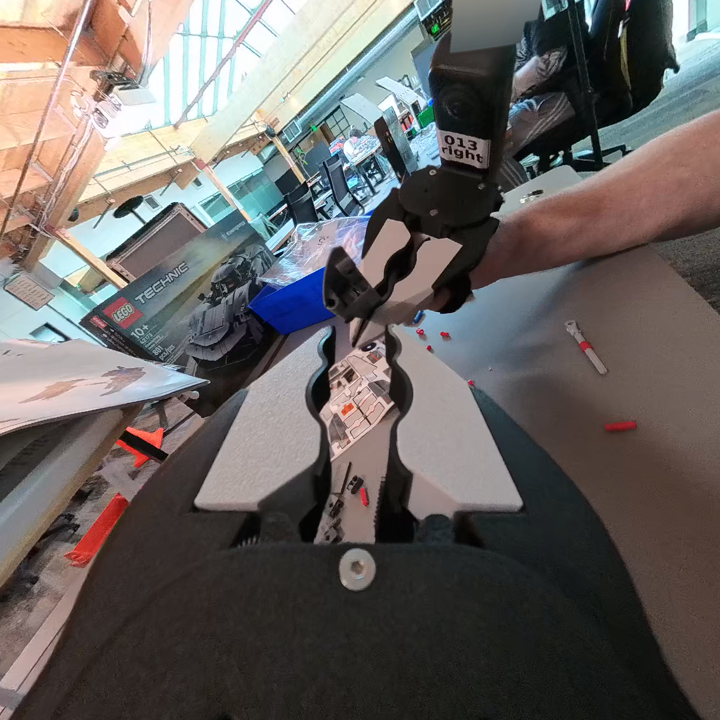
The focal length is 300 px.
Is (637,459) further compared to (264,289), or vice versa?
(264,289)

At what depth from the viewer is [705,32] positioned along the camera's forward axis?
8.270ft

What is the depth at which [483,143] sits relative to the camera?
0.198 meters

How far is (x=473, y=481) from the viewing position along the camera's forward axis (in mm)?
67

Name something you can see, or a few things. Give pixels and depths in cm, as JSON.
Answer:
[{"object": "panel", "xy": [347, 288], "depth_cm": 16.2}, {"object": "sticker sheet", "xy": [358, 397], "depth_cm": 36.3}, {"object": "blue bin", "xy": [296, 308], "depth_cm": 61.7}, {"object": "white axle", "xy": [586, 347], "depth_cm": 24.1}]

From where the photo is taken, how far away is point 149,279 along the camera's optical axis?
0.523 metres

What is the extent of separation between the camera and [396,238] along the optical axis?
224mm

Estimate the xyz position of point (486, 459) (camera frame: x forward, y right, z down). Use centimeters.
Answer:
(7.2, 3.0, 2.4)

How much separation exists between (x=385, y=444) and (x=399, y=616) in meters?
0.257

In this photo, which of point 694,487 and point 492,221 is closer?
point 694,487

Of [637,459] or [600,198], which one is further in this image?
[600,198]

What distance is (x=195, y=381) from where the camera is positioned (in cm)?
34.0

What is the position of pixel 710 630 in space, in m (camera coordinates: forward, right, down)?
(0.125, 0.145, 0.112)

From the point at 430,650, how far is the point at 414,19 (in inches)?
294.96

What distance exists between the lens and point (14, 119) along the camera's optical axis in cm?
368.6

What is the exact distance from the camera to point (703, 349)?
0.655 feet

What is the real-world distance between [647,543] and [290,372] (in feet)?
0.645

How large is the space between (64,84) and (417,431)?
6200 millimetres
